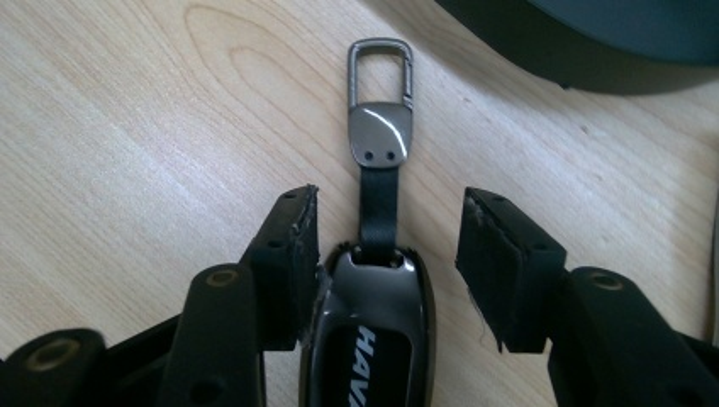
The camera sees the black tray at (594, 39) at a depth of 9 centimeters.
In this image, the depth of the car key fob at (368, 334) is roughly 9 centimeters.
Looking through the camera, the surface at (146, 97) is about 13 centimeters away.
The image puts the surface at (78, 268) at a depth of 13 centimeters.
Between the surface at (635, 36) and the surface at (102, 131), the nearer to the camera turns out to be the surface at (635, 36).
Between the surface at (351, 146) and the surface at (377, 372), the more distant from the lens is the surface at (351, 146).
